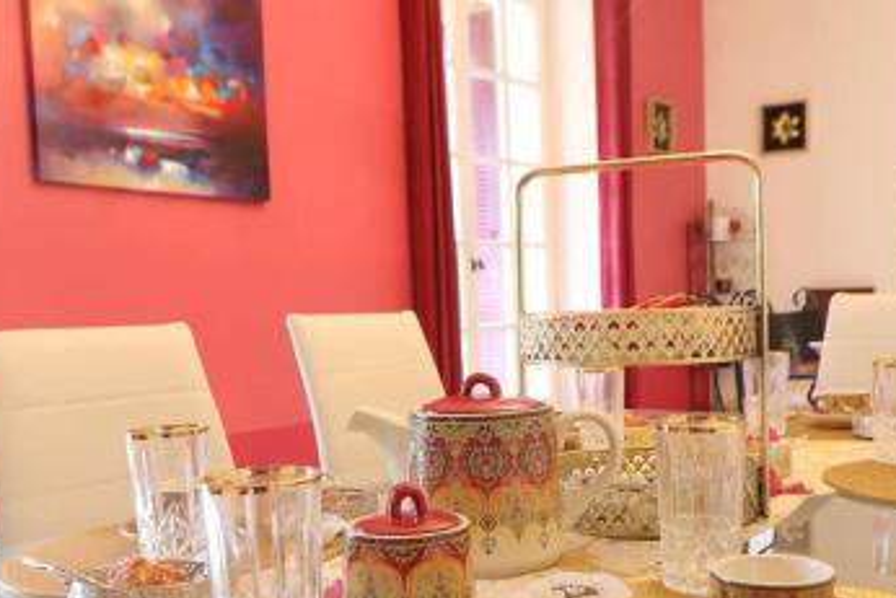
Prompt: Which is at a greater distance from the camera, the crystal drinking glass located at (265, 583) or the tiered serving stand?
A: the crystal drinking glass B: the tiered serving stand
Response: B

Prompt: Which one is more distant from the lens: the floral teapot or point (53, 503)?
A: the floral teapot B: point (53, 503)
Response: B

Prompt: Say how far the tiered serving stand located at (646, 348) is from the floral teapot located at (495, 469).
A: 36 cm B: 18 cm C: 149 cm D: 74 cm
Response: B

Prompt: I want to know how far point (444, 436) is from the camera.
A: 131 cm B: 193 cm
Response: A

